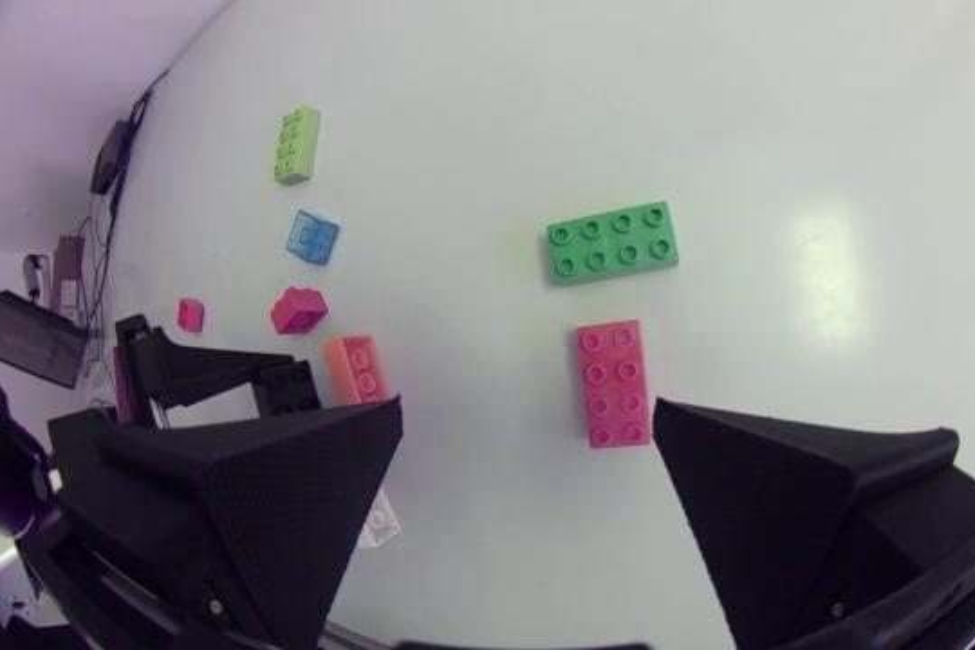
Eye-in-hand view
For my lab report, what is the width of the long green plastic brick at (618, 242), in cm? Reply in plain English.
The span of the long green plastic brick at (618, 242) from edge to edge is 3.2cm.
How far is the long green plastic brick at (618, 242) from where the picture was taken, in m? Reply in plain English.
In camera coordinates, the long green plastic brick at (618, 242) has a depth of 0.198m.
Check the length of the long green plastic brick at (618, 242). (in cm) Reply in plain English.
In real life, the long green plastic brick at (618, 242) is about 6.2cm long.
